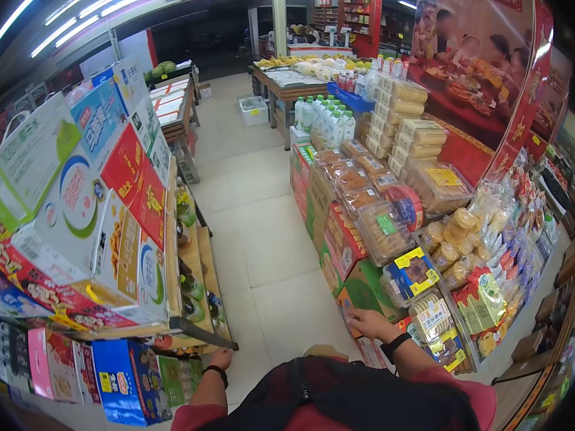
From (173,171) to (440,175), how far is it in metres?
1.300

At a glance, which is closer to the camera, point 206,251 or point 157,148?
point 157,148

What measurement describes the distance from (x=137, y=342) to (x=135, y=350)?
0.042 meters

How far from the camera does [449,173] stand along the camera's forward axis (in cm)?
83.5

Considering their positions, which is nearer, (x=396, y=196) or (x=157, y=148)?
(x=157, y=148)

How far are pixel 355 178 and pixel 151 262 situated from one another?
939mm

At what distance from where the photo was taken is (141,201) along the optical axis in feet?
2.088

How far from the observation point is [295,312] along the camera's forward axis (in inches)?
54.18

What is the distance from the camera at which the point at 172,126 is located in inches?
59.49

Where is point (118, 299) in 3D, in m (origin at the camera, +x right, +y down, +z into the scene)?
(-0.411, 0.208, 0.395)

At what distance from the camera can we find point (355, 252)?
37.91 inches

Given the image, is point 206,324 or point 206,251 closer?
point 206,324

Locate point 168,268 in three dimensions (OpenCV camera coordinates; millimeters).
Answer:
(-422, 192, 689)

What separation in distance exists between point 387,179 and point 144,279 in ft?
3.667

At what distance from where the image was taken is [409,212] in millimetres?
851

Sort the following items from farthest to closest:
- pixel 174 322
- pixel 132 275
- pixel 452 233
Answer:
pixel 452 233 > pixel 174 322 > pixel 132 275

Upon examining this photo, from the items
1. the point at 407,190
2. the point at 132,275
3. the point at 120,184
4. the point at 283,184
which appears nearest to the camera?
the point at 132,275

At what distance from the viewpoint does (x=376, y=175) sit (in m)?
1.052

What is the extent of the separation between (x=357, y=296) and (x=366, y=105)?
107.1cm

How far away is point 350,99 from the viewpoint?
1209 mm

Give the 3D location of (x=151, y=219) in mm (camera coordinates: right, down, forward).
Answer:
(-487, 17, 684)

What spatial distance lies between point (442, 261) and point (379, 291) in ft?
0.986

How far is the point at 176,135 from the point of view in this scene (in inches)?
60.65
